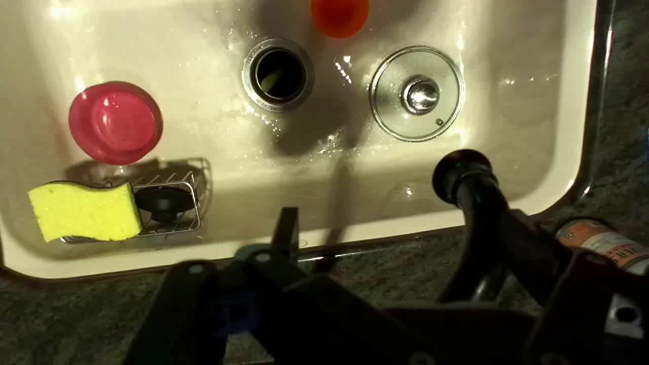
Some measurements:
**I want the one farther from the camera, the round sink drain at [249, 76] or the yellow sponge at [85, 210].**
The round sink drain

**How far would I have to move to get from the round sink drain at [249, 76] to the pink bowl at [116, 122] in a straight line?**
About 221 millimeters

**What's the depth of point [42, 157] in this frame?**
About 517 millimeters

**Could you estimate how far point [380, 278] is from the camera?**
About 579 millimeters

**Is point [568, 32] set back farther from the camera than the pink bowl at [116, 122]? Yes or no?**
No

